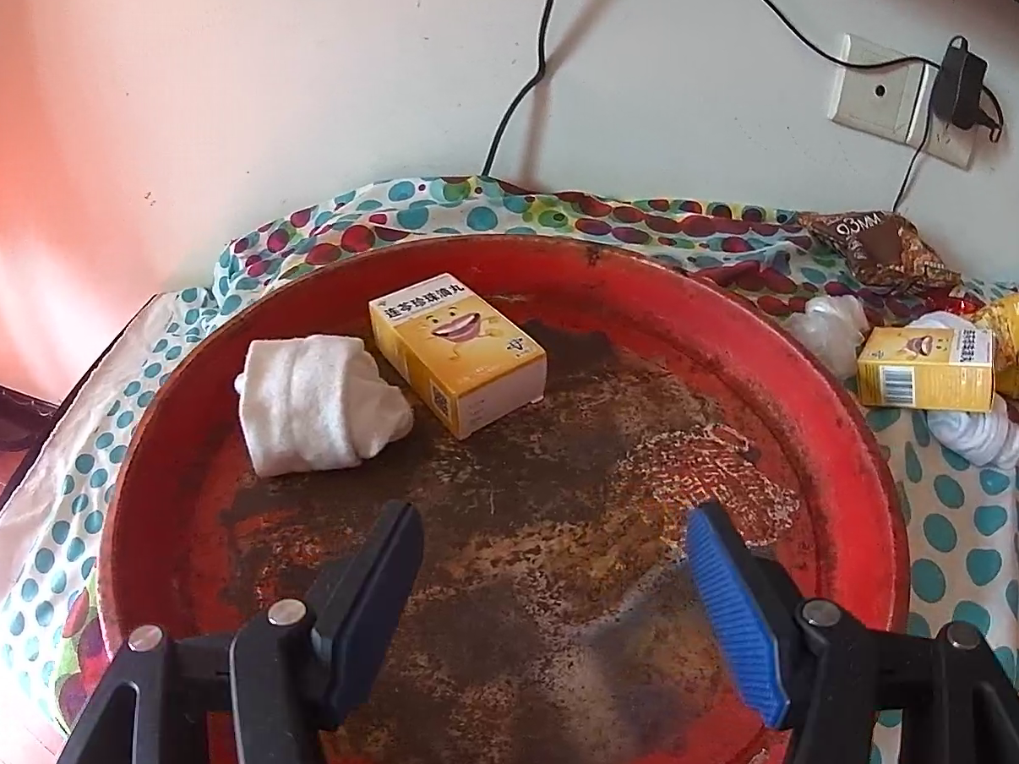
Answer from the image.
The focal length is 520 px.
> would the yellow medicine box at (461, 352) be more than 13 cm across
nope
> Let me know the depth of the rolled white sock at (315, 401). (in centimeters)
About 18.6 cm.
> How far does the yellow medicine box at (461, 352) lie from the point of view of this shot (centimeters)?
It's about 23.2 cm away.
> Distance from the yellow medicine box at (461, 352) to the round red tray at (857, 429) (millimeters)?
About 182 mm, straight-line.
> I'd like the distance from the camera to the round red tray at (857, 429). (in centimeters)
The camera is 19.9 cm from the round red tray at (857, 429).
